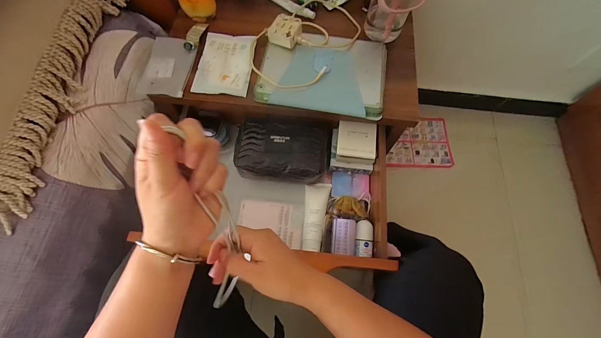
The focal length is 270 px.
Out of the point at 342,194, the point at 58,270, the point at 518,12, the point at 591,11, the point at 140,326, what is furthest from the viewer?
the point at 518,12

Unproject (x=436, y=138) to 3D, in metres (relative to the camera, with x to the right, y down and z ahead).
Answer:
(0.510, -0.112, 1.019)

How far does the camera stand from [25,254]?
1.341 ft

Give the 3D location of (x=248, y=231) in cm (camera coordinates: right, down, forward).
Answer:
(-5.6, 6.8, 29.2)

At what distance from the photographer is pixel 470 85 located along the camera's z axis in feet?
4.555

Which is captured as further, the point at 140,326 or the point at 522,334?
the point at 522,334

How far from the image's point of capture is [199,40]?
591mm

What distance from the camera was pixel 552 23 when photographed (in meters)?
0.977

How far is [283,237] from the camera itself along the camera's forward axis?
57.6 centimetres

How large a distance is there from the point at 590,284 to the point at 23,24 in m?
1.647

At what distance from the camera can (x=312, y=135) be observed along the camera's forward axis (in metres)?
0.564

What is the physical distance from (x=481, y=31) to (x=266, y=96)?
1280mm

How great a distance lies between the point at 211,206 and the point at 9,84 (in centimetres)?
55.3

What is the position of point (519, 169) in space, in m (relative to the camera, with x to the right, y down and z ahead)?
(0.807, 0.003, 1.003)

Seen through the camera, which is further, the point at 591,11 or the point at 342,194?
the point at 591,11

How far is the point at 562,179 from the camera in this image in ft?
3.278

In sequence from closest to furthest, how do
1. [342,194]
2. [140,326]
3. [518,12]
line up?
[140,326] < [342,194] < [518,12]

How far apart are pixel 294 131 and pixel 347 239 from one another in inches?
9.52

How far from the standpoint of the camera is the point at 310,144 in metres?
0.564

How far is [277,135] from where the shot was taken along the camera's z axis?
0.569 m

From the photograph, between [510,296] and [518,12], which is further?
[518,12]

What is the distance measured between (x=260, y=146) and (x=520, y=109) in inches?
41.76

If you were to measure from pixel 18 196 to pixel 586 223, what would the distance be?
1.483 metres
